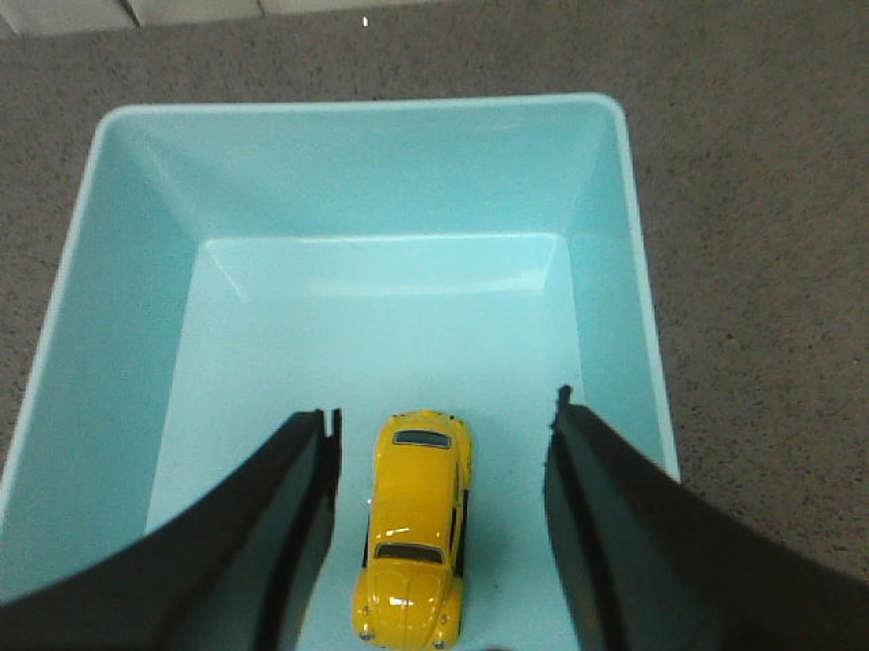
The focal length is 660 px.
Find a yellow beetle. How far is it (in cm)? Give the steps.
Pixel: (409, 589)
Edges: (369, 527), (463, 533)
Size in pixels = √((463 - 369)² + (533 - 527)²) = 94 px
Real size ≈ 4.1 cm
Distance = focal length · real size / size in pixels = 660 · 4.1 / 94 = 28.8 cm
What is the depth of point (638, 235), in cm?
27.2
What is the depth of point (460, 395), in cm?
34.6
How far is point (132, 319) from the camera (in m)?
0.311
